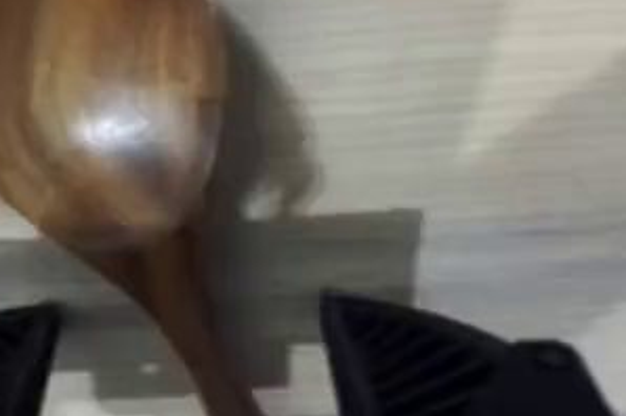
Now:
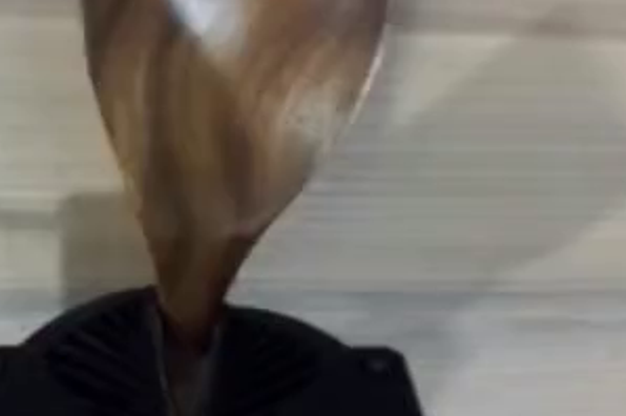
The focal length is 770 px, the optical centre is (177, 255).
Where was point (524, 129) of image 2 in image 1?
[531, 18]
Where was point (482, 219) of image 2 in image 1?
[491, 138]
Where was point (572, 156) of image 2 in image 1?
[601, 48]
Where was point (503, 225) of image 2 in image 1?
[519, 144]
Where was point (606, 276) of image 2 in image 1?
out of view
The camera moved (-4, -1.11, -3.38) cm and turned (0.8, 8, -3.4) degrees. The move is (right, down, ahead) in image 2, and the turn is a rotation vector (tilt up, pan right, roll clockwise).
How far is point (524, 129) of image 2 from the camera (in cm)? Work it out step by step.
Same point in image 1: (531, 18)
Lens distortion: small
Corrected for the turn = (531, 18) rotated by (-0.8, -8, 3.4) degrees = (419, 59)
Shift in x = 419 - 524 = -105 px
Pixels from centre = 419 - 177 = 242 px
Depth = (focal length * move right - pixels from centre * move ahead) / shift = (770 * (-4) - 242 * (-3.38)) / (-105) = (-3080 - (-817.96)) / (-105) = -2262.04 / (-105) = 21.5 cm
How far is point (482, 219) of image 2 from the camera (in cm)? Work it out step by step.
Same point in image 1: (491, 138)
Lens distortion: small
Corrected for the turn = (491, 138) rotated by (-0.8, -8, 3.4) degrees = (377, 169)
Shift in x = 377 - 482 = -105 px
Pixels from centre = 377 - 177 = 200 px
Depth = (focal length * move right - pixels from centre * move ahead) / shift = (770 * (-4) - 200 * (-3.38)) / (-105) = (-3080 - (-676)) / (-105) = -2404 / (-105) = 22.9 cm
